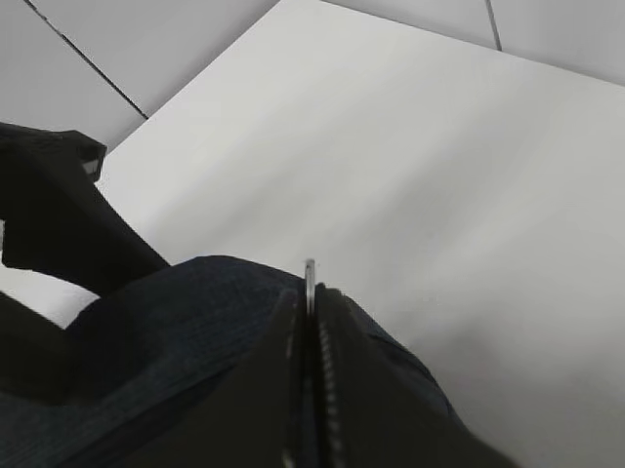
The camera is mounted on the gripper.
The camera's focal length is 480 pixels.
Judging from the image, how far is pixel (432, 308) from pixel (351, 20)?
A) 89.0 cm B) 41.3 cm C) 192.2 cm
B) 41.3 cm
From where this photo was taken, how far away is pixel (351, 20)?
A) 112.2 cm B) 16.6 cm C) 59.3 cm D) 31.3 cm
C) 59.3 cm
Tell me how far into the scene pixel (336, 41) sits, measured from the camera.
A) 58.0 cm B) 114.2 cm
A) 58.0 cm
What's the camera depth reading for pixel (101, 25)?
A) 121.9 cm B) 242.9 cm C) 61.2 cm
C) 61.2 cm
